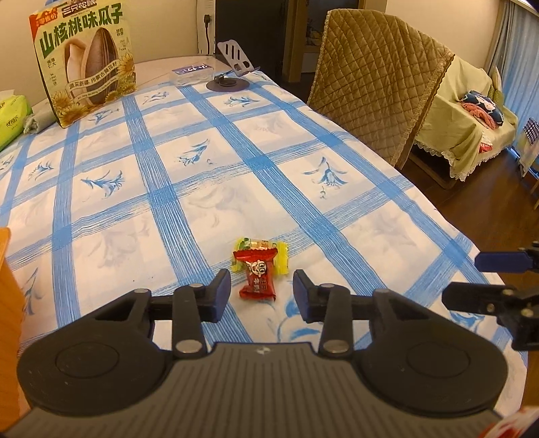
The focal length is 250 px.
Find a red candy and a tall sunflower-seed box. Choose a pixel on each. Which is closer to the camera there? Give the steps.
Red candy: pixel (259, 260), depth: about 17.4 cm
Tall sunflower-seed box: pixel (81, 38), depth: about 27.0 cm
Depths: 17.4 < 27.0
Closer: red candy
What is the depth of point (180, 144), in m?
0.306
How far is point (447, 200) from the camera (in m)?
1.386
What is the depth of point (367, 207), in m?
0.250
